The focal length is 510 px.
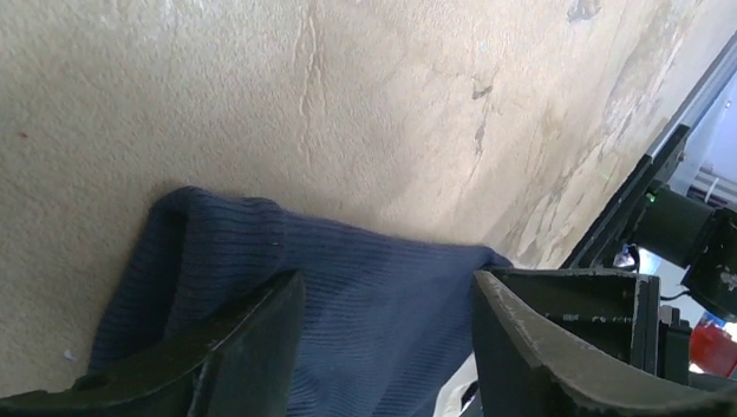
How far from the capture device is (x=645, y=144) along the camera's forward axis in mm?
435

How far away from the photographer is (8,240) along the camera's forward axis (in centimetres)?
9.5

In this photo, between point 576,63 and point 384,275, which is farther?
point 576,63

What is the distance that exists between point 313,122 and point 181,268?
0.048 meters

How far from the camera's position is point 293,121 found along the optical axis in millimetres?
128

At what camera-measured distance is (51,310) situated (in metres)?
0.108

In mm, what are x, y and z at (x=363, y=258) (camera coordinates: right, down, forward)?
(-1, 16, 168)

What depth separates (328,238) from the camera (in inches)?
5.95

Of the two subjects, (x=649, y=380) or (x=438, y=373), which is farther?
(x=438, y=373)

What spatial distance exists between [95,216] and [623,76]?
298 mm

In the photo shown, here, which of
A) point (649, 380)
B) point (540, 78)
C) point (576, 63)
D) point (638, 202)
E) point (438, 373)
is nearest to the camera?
point (649, 380)

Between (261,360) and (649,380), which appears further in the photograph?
(261,360)

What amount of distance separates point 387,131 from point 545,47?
0.094 m

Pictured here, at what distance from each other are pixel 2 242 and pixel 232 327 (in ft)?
0.138

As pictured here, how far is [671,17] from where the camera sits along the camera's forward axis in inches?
12.48

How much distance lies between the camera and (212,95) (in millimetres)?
109

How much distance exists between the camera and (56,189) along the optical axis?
3.79 inches

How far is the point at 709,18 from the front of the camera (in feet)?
1.288

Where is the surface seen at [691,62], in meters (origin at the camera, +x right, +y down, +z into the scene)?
(0.285, -0.129, 0.421)

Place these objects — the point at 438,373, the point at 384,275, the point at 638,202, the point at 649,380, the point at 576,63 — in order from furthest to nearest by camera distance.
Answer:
the point at 638,202, the point at 438,373, the point at 576,63, the point at 384,275, the point at 649,380

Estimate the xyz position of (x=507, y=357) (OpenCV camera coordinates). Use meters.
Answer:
(0.026, 0.028, 0.094)

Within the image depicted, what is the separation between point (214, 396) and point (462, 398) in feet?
1.064

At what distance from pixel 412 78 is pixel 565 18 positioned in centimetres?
9.7
